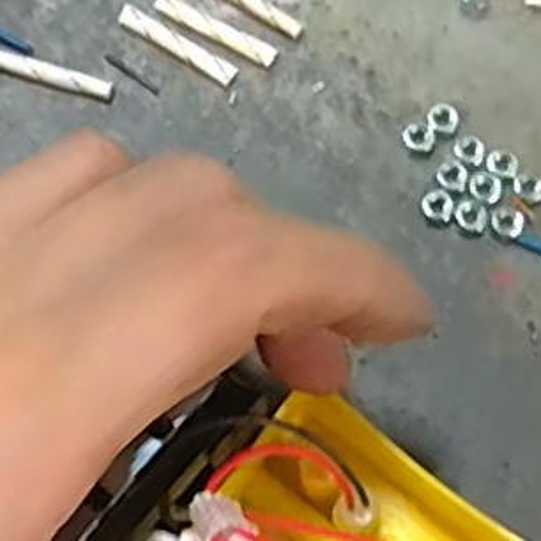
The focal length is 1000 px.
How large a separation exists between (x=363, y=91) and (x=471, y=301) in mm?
54

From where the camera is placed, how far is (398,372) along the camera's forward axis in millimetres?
206

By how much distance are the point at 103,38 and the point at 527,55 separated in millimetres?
97

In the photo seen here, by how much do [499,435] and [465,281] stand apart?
0.033 metres

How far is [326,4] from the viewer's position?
0.772 feet

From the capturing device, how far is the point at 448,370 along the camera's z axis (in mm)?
207

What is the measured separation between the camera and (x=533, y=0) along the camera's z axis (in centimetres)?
23.7

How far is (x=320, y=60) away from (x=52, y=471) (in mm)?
137

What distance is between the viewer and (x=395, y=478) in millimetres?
180

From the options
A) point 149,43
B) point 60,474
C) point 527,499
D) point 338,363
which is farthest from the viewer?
point 149,43

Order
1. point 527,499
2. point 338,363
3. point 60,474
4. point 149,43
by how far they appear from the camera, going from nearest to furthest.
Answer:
point 60,474 < point 338,363 < point 527,499 < point 149,43

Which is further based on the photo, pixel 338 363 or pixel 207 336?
pixel 338 363

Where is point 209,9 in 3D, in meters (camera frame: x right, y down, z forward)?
(-0.014, -0.060, 0.233)

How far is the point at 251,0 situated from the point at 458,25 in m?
0.048

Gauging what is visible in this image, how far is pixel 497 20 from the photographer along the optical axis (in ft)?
0.774

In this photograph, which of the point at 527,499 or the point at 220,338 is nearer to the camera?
the point at 220,338

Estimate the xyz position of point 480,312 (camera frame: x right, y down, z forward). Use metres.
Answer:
(0.044, 0.009, 0.212)

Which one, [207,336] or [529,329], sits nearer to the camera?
[207,336]

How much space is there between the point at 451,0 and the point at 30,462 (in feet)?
0.536

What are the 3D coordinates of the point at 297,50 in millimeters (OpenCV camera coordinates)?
(6, -50, 230)

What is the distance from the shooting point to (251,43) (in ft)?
0.754

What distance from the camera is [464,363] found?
20.8cm

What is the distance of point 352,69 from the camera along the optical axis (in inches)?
9.05
